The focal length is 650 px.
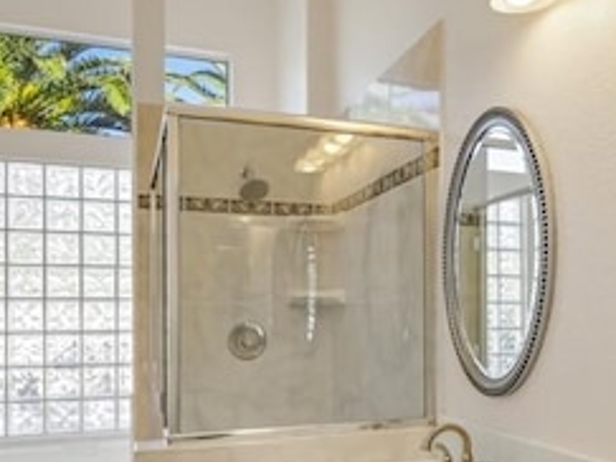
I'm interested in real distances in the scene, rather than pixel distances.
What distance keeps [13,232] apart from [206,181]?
2.19 meters

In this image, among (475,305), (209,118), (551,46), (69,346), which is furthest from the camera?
(69,346)

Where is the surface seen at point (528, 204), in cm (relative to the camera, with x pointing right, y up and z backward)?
(56, 6, -163)

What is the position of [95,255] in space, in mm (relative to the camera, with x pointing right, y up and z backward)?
(-1309, -184, -4257)

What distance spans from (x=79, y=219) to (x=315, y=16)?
205 cm

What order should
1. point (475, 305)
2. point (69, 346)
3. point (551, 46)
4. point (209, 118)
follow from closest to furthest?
point (551, 46), point (475, 305), point (209, 118), point (69, 346)

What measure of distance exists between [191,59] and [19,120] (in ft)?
3.61

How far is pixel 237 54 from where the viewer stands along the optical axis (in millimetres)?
4285

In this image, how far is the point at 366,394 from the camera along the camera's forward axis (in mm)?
2255

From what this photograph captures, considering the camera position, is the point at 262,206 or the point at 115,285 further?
the point at 115,285

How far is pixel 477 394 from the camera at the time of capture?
1.82 m

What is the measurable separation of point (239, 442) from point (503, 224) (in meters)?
0.98

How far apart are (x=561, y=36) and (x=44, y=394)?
11.9 ft

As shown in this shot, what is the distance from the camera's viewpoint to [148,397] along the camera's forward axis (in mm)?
2330

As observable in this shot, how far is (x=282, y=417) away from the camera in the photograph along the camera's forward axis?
2.15 meters

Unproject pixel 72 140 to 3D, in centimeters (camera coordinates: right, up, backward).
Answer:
(-142, 51, -427)

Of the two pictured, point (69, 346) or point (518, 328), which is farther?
point (69, 346)

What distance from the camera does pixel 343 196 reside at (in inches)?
99.9

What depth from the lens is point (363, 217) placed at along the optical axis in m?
2.50

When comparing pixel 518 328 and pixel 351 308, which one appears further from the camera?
pixel 351 308

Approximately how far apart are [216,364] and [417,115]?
112 cm

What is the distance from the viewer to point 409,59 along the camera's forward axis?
2341mm

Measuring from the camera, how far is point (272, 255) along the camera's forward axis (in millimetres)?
2636
